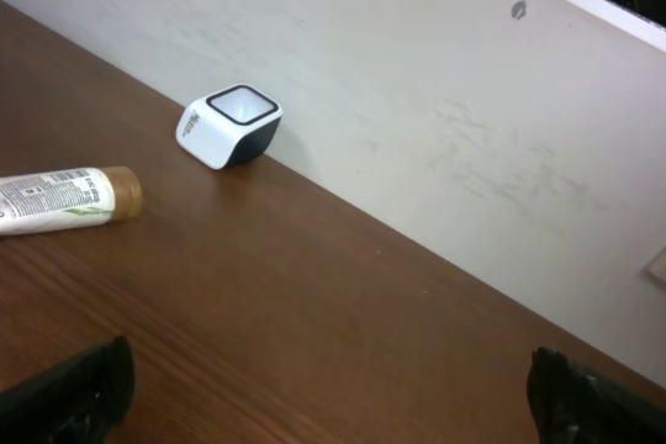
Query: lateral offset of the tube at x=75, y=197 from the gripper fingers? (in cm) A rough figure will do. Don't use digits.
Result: Nineteen centimetres left.
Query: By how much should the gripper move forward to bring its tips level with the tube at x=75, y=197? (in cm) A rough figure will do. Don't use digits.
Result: Twenty-one centimetres.
